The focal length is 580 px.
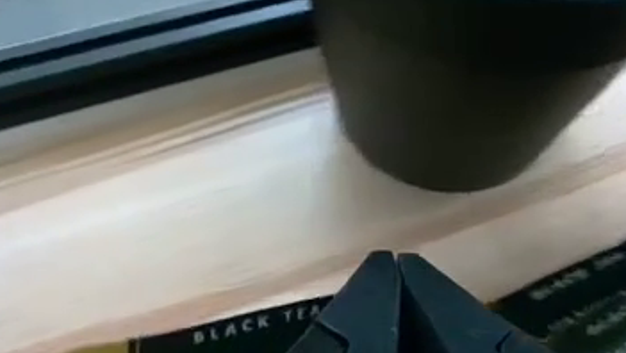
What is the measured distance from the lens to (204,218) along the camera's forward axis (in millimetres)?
195

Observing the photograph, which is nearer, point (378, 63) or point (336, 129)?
point (378, 63)

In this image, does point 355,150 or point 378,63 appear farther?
point 355,150

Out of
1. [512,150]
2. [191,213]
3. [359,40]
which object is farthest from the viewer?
[191,213]

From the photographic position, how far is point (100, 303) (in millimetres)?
179

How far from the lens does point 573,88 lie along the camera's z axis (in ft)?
0.445

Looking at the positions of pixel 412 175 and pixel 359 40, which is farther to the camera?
pixel 412 175

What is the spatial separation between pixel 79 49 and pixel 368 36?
130 mm

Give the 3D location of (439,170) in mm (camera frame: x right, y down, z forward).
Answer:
(41, -2, 183)

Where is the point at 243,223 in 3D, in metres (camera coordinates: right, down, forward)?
(-0.023, 0.016, 0.193)

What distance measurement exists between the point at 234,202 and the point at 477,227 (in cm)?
8.2

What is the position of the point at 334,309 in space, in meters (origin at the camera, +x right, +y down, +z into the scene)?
(0.003, 0.018, 0.079)

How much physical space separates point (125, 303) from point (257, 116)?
0.268 feet

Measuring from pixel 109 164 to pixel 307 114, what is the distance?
0.073 meters

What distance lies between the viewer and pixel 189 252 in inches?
7.40

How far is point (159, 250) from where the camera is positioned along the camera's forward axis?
0.189 metres

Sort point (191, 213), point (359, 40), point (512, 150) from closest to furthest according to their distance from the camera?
1. point (359, 40)
2. point (512, 150)
3. point (191, 213)

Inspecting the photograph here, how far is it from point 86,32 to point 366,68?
0.405ft

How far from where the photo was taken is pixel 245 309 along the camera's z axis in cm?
17.6

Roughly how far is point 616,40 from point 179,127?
5.97 inches

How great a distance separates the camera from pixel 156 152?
211 mm

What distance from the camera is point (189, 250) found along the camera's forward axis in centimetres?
18.8

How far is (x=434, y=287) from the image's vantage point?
0.281 ft
